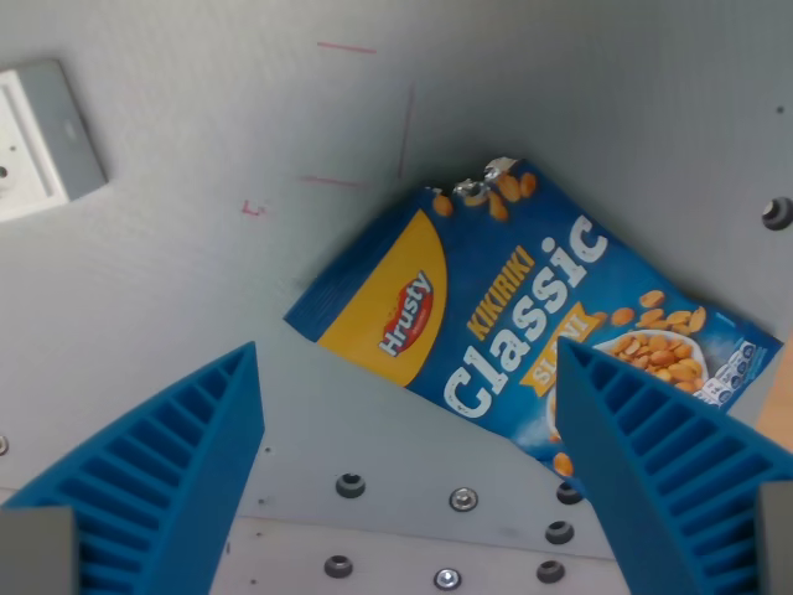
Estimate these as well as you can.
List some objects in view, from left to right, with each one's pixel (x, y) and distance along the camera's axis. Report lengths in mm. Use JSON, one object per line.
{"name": "white power socket", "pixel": [47, 159], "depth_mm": 342}
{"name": "blue peanut snack bag", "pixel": [462, 300], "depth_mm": 380}

